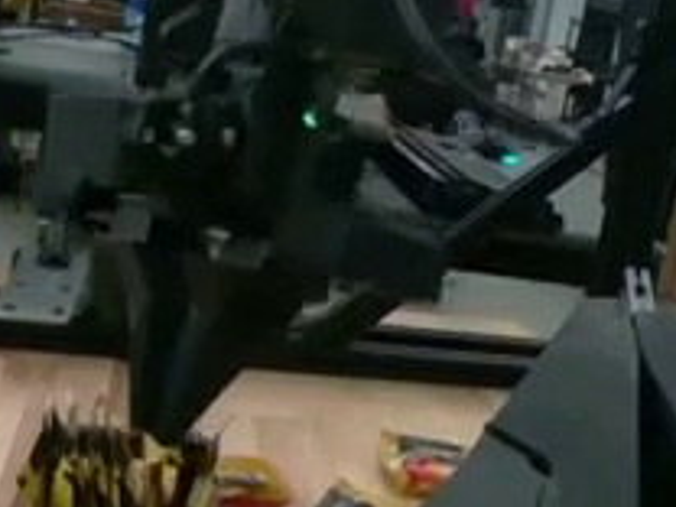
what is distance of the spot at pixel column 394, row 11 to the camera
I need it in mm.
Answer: Close to 359 millimeters.
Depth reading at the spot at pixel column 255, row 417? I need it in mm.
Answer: About 675 millimeters from the camera.
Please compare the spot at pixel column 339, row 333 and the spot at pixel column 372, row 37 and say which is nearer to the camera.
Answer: The spot at pixel column 372, row 37 is the nearer one.
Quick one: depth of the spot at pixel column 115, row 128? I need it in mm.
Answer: Close to 455 millimeters.
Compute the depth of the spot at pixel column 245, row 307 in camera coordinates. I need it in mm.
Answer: Approximately 424 millimeters.
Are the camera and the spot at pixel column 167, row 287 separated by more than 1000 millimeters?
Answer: no
